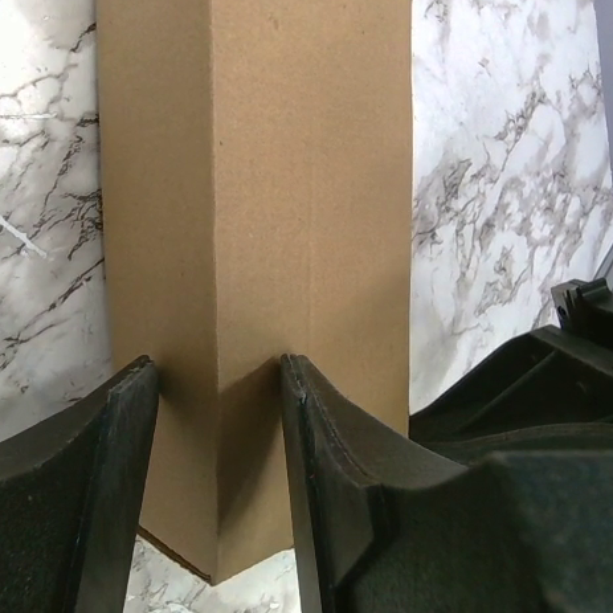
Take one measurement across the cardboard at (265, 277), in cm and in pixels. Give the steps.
Real size ≈ 10.2 cm
Edge pixels: (108, 280), (409, 275)
Size in pixels = √((409 − 108)² + (280 − 275)²) = 301 px
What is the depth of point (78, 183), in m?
0.16
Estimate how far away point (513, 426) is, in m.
0.19
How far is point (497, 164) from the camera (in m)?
0.36
